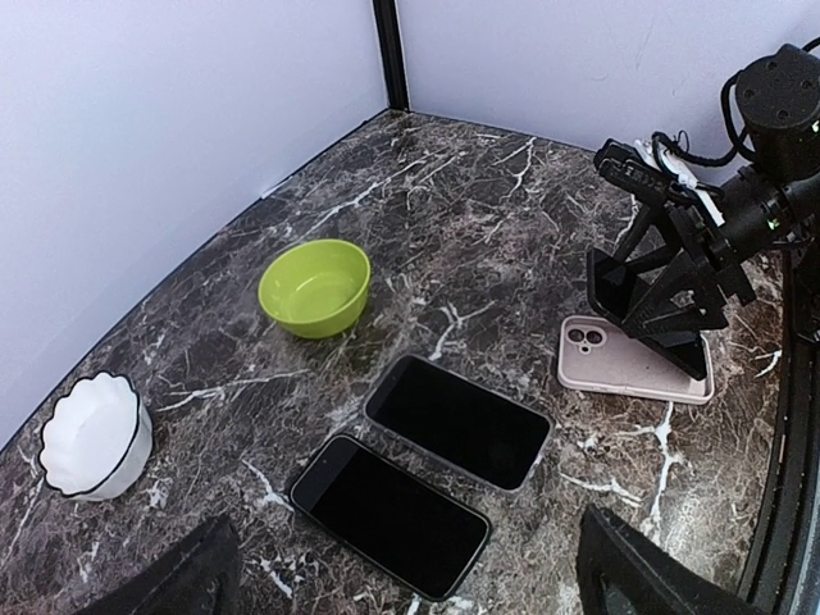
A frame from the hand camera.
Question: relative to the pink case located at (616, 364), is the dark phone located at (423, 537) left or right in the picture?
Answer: Left

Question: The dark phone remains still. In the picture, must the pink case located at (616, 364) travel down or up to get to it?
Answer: Down

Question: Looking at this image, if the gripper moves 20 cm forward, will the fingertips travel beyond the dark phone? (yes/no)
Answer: Yes

